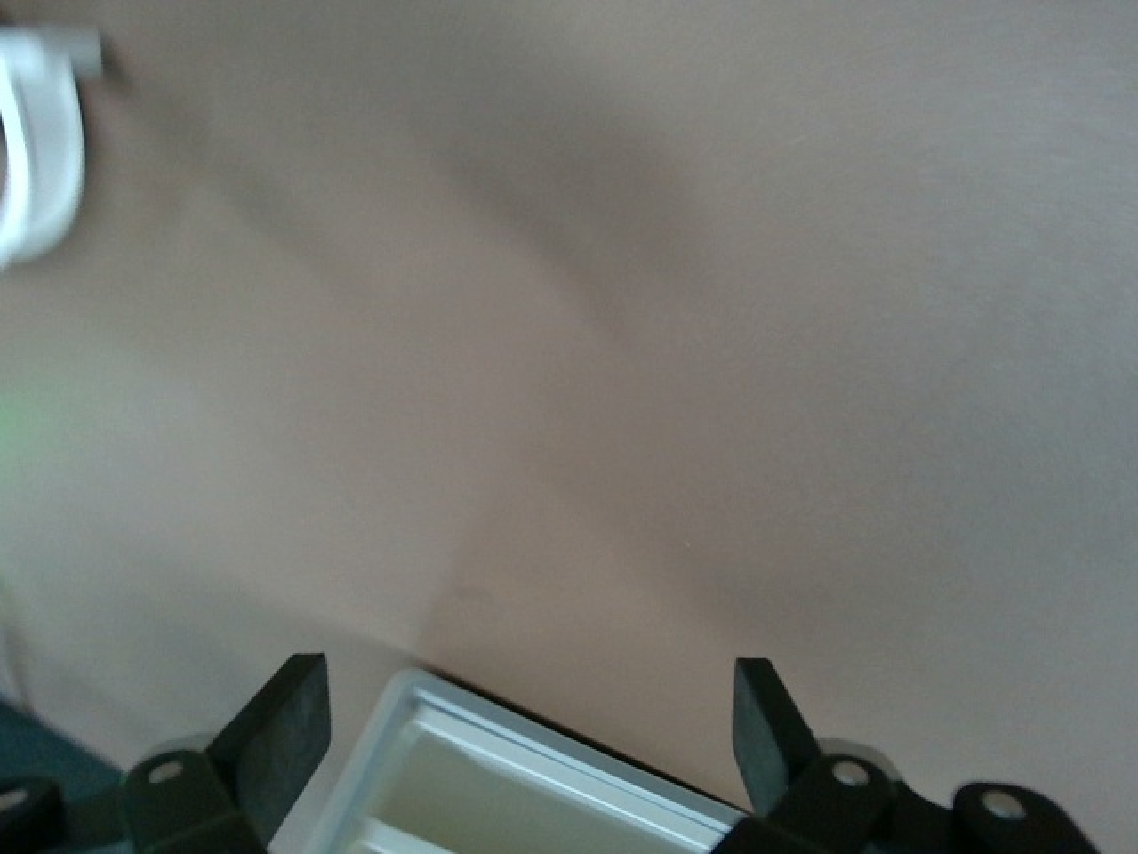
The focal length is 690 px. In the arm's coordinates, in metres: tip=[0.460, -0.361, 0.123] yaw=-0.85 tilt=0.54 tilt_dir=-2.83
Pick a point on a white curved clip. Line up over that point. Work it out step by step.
White curved clip: at (41, 61)
Where the gripper would land: (621, 416)
Gap right in the picture ≈ -0.193 m
Gap up in the picture ≈ 0.124 m
Picture right, in the arm's axes = (cos(yaw), sin(yaw)) = (cos(-0.85), sin(-0.85)) = (0.660, -0.751)
Picture up, in the arm's axes = (-sin(yaw), cos(yaw)) = (0.751, 0.660)
Move = gap right × picture right + gap up × picture up = -0.193 × (0.660, -0.751) + 0.124 × (0.751, 0.660) = (-0.034, 0.227) m
Goal = tip + move = (0.460, -0.361) + (-0.034, 0.227) = (0.426, -0.134) m
Length of the move = √((-0.034)² + 0.227²) = 0.230 m
Lined up already (within 0.02 m)? 0.230 ≥ 0.02, so no
